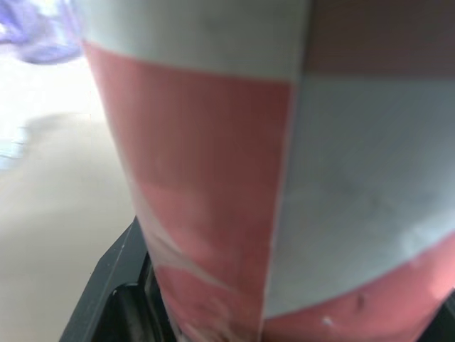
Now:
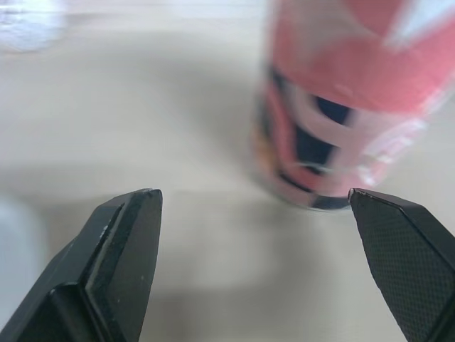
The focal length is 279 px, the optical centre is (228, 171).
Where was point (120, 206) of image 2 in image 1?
on the gripper
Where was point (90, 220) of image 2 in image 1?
on the gripper
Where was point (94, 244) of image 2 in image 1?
on the gripper
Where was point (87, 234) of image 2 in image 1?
on the gripper
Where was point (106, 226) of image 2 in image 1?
on the gripper
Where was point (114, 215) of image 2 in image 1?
on the gripper
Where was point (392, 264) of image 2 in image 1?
on the gripper
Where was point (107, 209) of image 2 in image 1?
on the gripper
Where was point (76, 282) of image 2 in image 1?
on the gripper
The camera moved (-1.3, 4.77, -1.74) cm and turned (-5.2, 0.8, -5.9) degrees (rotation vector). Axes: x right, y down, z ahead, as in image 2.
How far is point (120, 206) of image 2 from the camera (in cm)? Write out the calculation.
In image 1: it moves with the camera, so can't triangulate
Depth by eye ≈ 7.3 cm
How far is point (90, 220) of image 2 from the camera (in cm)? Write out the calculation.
In image 1: it moves with the camera, so can't triangulate
Depth by eye ≈ 6.9 cm
